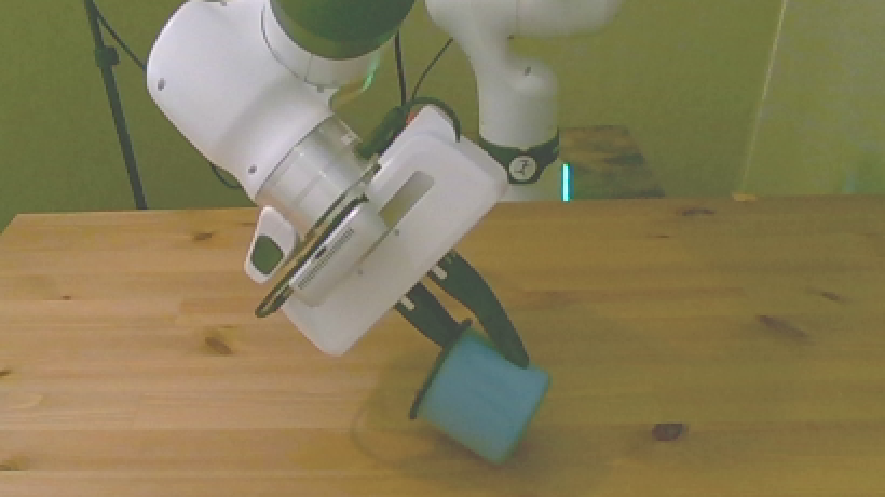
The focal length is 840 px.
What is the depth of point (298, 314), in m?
0.65
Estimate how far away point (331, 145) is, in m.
0.58
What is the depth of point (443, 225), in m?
0.58
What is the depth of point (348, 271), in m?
0.62
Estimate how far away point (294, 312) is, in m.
0.65
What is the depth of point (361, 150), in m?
0.59
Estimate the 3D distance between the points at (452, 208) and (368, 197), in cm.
6.1
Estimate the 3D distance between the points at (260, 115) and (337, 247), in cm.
11.0
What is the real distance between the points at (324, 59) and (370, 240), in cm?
13.0
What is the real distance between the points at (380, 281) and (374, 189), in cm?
7.1
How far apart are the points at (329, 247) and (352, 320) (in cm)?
6.2
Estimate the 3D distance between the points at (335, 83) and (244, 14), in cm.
8.3
